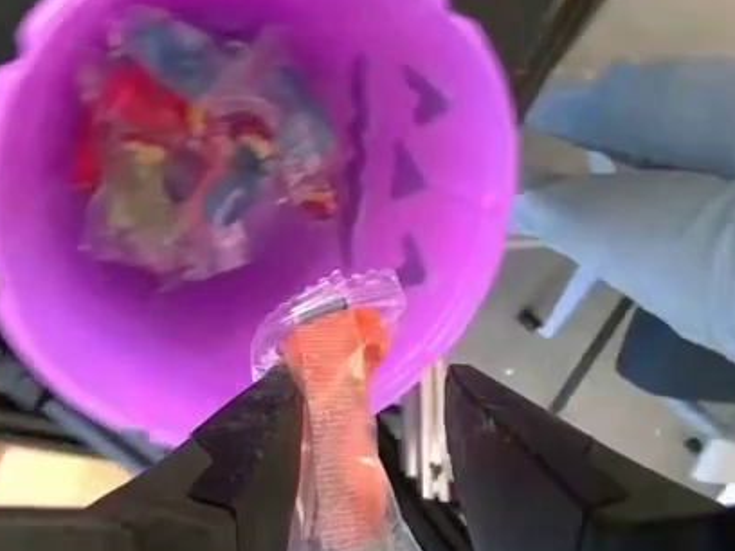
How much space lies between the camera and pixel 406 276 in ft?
0.879

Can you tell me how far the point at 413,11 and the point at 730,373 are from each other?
1122mm

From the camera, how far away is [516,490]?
0.249ft

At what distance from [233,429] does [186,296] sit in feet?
0.719

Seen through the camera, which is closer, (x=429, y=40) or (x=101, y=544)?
(x=101, y=544)

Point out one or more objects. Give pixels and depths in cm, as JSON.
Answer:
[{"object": "orange-pink wrapped candy", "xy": [341, 397], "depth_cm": 10.6}]

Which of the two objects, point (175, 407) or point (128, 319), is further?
point (128, 319)

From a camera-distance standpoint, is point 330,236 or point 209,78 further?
point 330,236

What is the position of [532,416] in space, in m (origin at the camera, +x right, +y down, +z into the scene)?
(0.023, 0.020, 0.083)

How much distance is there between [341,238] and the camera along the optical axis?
1.011ft

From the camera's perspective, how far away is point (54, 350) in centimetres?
17.8

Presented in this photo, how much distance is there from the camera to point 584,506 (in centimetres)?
6.2

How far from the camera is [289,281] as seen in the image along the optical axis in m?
0.300

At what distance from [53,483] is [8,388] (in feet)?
0.358

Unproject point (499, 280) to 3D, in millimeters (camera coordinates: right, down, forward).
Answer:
(347, 13, 1574)

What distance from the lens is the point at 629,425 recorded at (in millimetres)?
2061

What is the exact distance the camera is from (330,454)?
0.340 ft

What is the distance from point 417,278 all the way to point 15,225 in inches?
6.29
